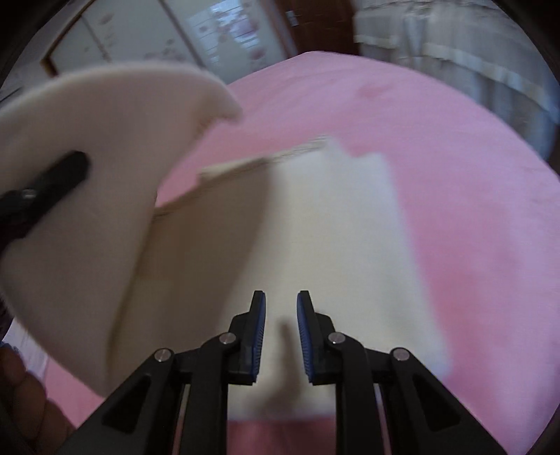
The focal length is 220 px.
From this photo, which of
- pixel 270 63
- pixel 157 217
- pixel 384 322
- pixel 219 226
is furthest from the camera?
pixel 270 63

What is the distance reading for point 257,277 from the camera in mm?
192

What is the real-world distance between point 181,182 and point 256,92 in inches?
19.15

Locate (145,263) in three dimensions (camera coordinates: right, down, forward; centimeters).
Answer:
(-20.3, 3.4, 27.7)

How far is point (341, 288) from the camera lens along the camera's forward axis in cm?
15.8

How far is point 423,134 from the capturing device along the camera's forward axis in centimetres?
22.2

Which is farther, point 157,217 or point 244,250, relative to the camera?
point 157,217

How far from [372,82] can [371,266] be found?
1.522 ft

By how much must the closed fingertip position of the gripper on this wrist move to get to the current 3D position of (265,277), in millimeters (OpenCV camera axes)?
(-14, -4, 60)

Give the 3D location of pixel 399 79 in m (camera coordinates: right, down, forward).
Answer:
(0.282, -0.380, 0.341)

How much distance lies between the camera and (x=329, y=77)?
0.47 meters

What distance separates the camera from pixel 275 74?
2.420 ft

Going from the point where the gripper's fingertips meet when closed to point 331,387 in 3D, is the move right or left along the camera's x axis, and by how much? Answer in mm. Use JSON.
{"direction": "right", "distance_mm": 34}

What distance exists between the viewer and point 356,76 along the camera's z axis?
41.7 centimetres

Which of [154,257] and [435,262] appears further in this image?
[154,257]

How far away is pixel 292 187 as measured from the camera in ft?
0.79

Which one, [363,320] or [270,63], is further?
[270,63]

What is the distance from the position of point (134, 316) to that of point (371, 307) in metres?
0.28

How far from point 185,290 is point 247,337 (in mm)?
167

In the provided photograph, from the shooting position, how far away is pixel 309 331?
0.08 m

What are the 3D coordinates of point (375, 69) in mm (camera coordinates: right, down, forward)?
(269, -487, 421)

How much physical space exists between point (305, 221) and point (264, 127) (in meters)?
0.28

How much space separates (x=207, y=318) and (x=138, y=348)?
120 mm

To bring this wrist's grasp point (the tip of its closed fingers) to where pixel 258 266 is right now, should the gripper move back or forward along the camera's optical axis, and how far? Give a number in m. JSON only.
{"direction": "forward", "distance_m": 0.069}

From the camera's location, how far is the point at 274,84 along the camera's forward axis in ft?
2.00

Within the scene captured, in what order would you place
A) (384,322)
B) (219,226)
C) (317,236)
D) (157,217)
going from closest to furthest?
(384,322) < (317,236) < (219,226) < (157,217)

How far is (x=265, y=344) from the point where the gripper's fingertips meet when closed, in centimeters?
5.3
